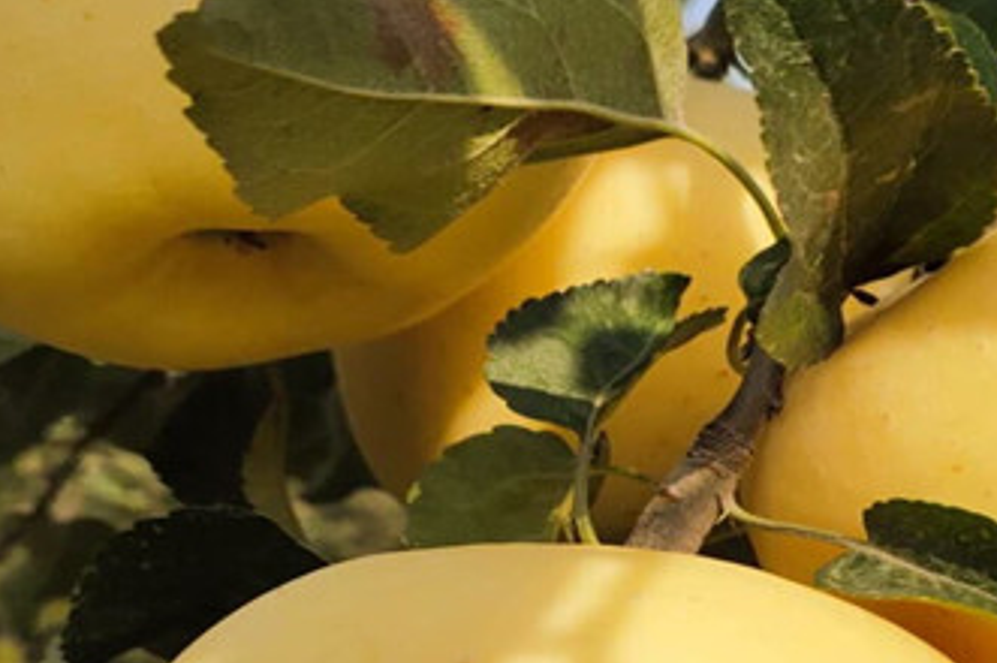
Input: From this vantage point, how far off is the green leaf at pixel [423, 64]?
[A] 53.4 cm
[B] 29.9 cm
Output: B
